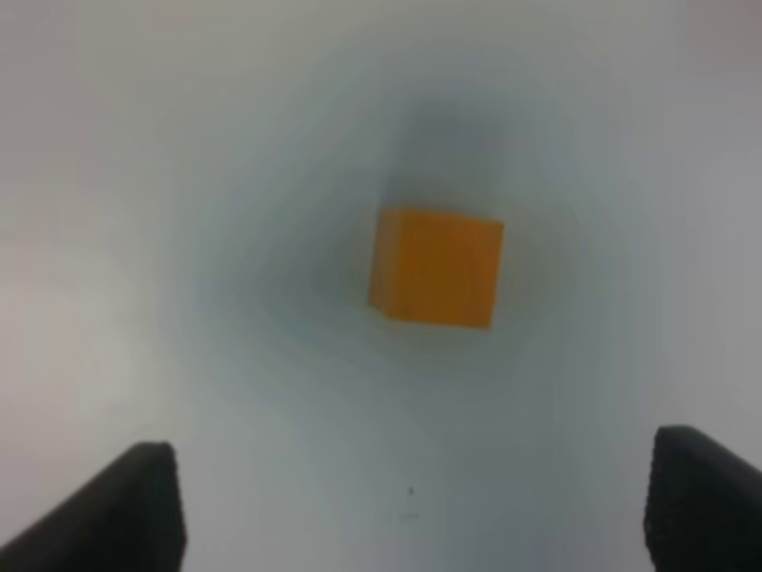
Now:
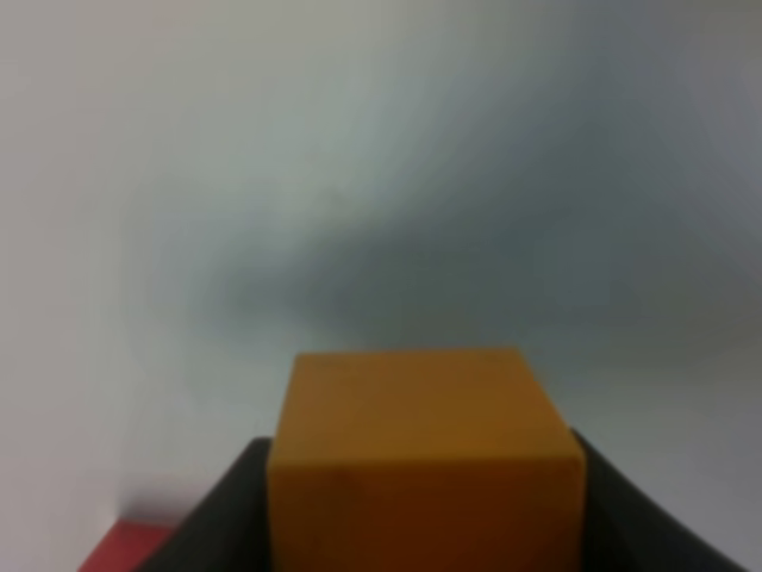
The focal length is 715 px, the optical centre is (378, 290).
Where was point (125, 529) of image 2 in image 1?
on the gripper
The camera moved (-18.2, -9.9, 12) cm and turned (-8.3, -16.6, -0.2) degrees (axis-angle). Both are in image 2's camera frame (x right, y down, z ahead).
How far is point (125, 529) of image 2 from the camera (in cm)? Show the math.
In image 1: it moves with the camera, so can't triangulate
Depth ≈ 10.5 cm
